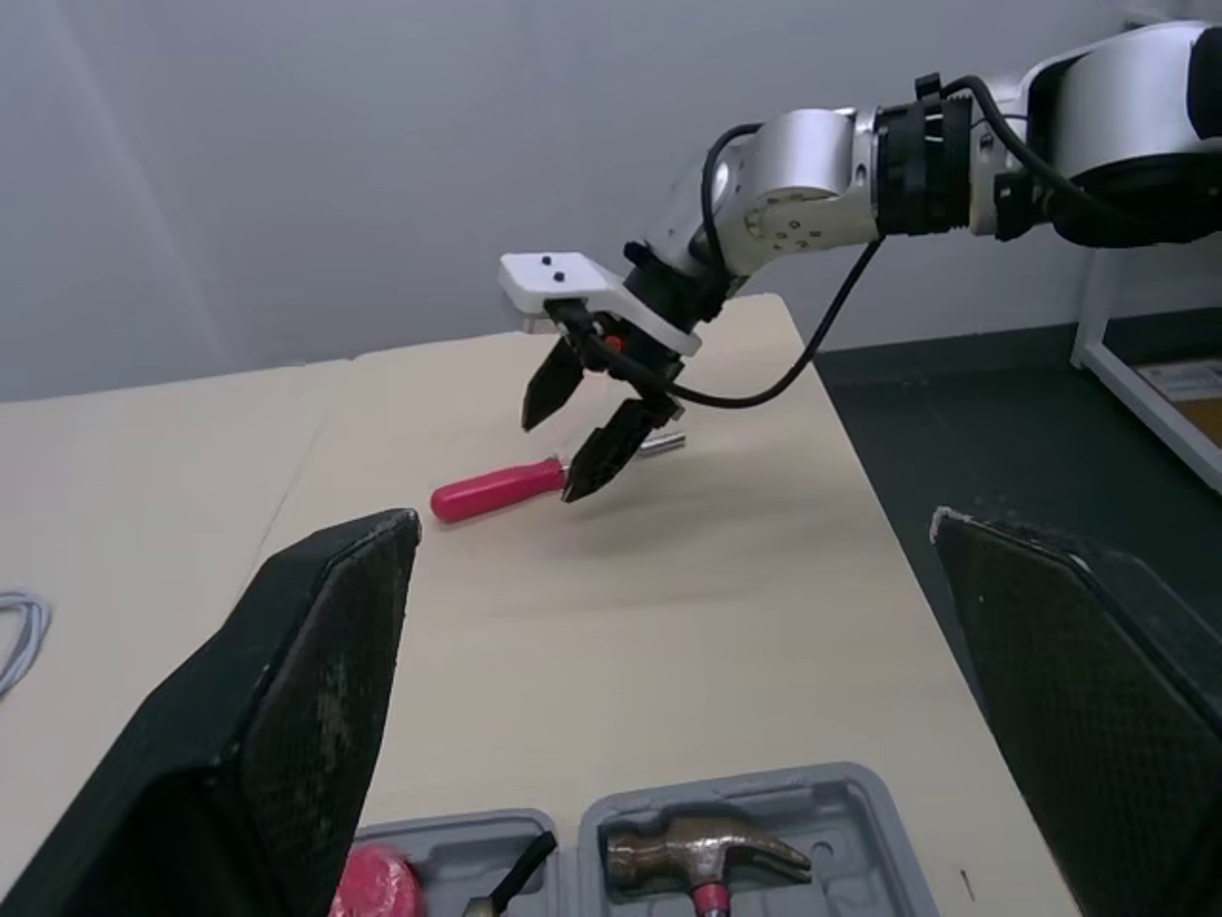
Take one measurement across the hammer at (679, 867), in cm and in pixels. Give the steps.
Physical span ≈ 7.4 cm
Edge pixels: (606, 867), (810, 867)
Span in pixels = 810 − 606 = 204 px
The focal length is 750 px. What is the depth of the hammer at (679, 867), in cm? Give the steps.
Depth = focal length × physical span / span in pixels = 750 × 7.4 / 204 = 27.2 cm
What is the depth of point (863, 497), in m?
0.441
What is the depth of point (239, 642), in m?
0.065
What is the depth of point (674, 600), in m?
0.398
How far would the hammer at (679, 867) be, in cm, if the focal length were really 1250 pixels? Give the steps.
Depth = focal length × physical span / span in pixels = 1250 × 7.4 / 204 = 45.3 cm
